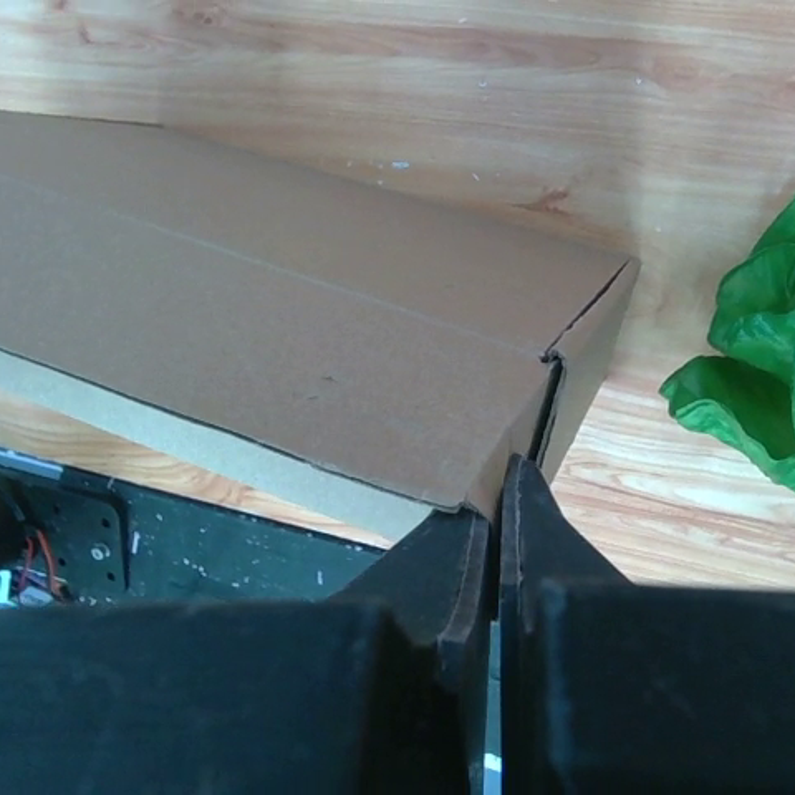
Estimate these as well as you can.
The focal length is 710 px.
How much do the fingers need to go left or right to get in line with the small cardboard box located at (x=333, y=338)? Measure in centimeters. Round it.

Roughly 3 cm left for the small cardboard box located at (x=333, y=338).

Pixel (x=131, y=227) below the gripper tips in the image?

No.

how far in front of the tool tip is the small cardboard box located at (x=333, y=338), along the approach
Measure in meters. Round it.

0.03 m more.

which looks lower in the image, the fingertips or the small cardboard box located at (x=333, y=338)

The fingertips are lower in the image.

